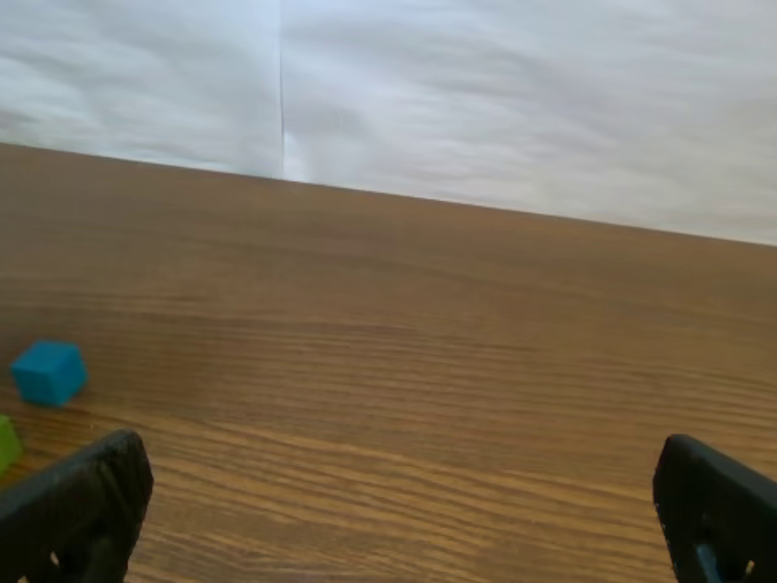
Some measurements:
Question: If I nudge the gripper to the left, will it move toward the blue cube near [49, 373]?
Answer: Yes.

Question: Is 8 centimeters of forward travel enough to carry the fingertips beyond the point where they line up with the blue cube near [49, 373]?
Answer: No.

